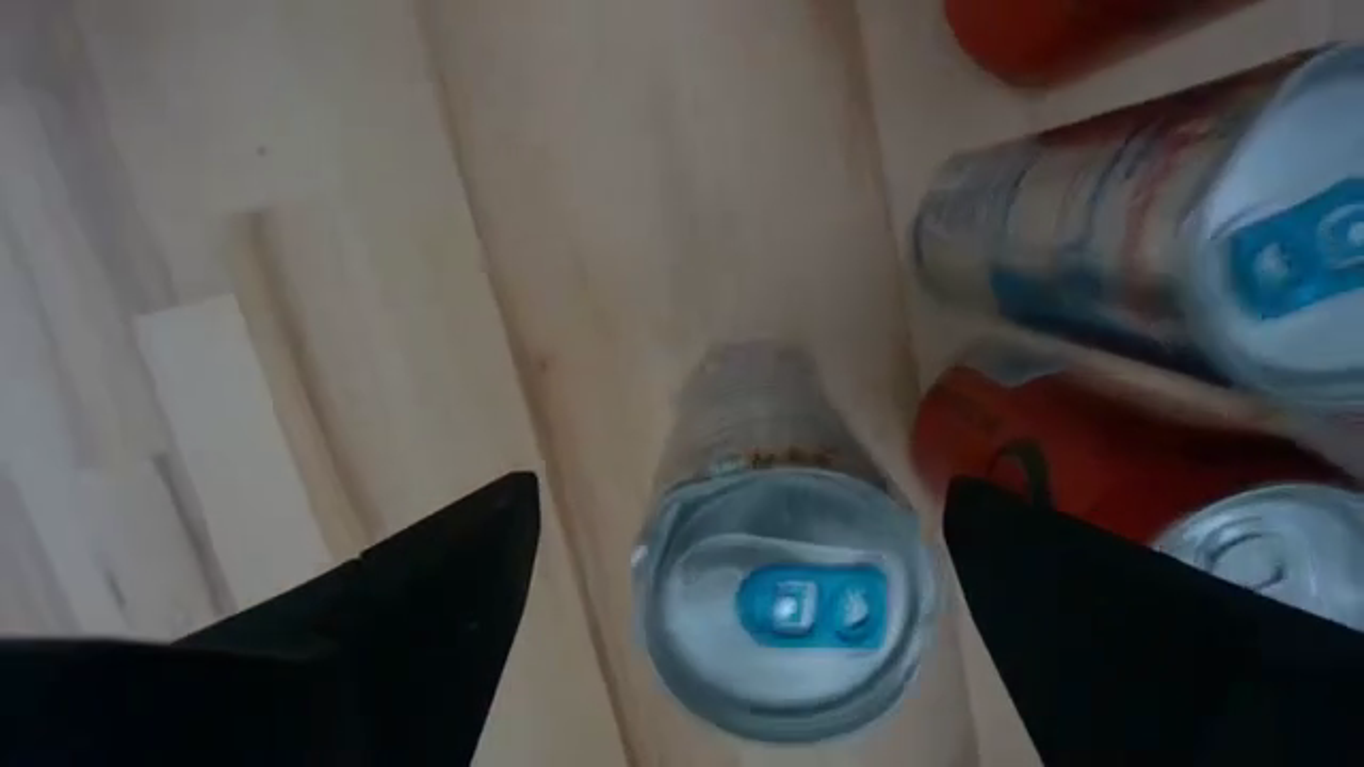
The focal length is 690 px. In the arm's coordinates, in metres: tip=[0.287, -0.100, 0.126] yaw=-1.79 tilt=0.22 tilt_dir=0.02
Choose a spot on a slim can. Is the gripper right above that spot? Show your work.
Slim can: pixel (1220, 497)
Where the gripper would land: (749, 504)
Gap right in the picture ≈ 0.084 m
Gap up in the picture ≈ -0.002 m
Picture right, in the arm's axes = (cos(yaw), sin(yaw)) = (cos(-1.79), sin(-1.79)) = (-0.217, -0.976)
Picture up, in the arm's axes = (-sin(yaw), cos(yaw)) = (0.976, -0.217)
Move = gap right · picture right + gap up · picture up = 0.084 · (-0.217, -0.976) + (-0.002) · (0.976, -0.217) = (-0.020, -0.082) m
Goal = tip + move = (0.287, -0.100) + (-0.020, -0.082) = (0.267, -0.182) m
Length of the move = √((-0.020)² + (-0.082)²) = 0.084 m
Lined up (within 0.02 m)? 0.084 ≥ 0.02, so no
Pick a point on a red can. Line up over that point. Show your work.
Red can: pixel (1019, 427)
Where the gripper would land: (749, 504)
Gap right in the picture ≈ 0.069 m
Gap up in the picture ≈ 0.001 m
Picture right, in the arm's axes = (cos(yaw), sin(yaw)) = (cos(-1.79), sin(-1.79)) = (-0.217, -0.976)
Picture up, in the arm's axes = (-sin(yaw), cos(yaw)) = (0.976, -0.217)
Move = gap right · picture right + gap up · picture up = 0.069 · (-0.217, -0.976) + 0.001 · (0.976, -0.217) = (-0.014, -0.068) m
Goal = tip + move = (0.287, -0.100) + (-0.014, -0.068) = (0.273, -0.168) m
Length of the move = √((-0.014)² + (-0.068)²) = 0.069 m
Lined up to begin with (within 0.02 m)? 0.069 ≥ 0.02, so no
